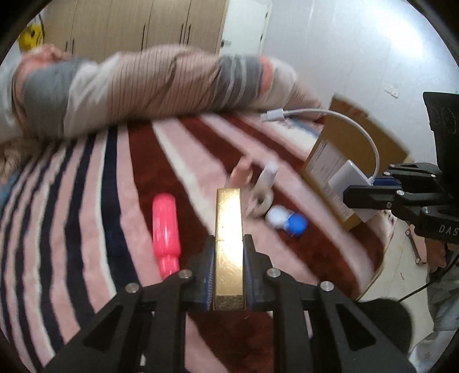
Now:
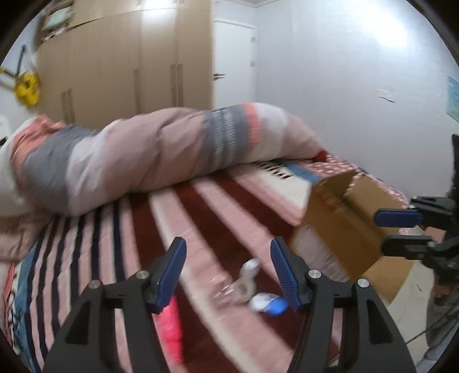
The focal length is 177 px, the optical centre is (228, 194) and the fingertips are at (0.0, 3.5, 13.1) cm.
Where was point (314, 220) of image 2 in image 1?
[333, 134]
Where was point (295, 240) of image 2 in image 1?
[308, 165]
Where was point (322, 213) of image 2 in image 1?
[343, 124]
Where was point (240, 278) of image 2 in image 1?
[257, 185]
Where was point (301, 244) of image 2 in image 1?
[315, 165]
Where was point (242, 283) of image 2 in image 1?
[259, 191]
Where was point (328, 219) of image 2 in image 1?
[349, 128]
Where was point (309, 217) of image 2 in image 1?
[327, 133]
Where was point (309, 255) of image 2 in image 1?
[326, 175]
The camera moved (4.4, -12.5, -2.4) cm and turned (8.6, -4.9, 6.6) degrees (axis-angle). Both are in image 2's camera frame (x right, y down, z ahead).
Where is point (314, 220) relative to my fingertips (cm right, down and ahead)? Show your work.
In image 1: (333, 134)
Lens distortion: too large to triangulate
Estimated depth ≈ 25.2 cm
Right of the camera ≈ 13.5 cm
Down from the camera ≈ 4.1 cm
From the fingertips = (right, down, depth) - fingertips = (13.5, 4.1, 25.2) - (0.0, 3.5, 13.1) = (13.5, 0.6, 12.1) cm
Would closing now pinch that exact spot? no
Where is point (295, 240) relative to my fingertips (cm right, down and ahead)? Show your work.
In image 1: (308, 165)
Lens distortion: too large to triangulate
Estimated depth ≈ 31.8 cm
Right of the camera ≈ 13.1 cm
Down from the camera ≈ 8.9 cm
From the fingertips = (right, down, depth) - fingertips = (13.1, 8.9, 31.8) - (0.0, 3.5, 13.1) = (13.1, 5.4, 18.7) cm
Would closing now pinch that exact spot? no
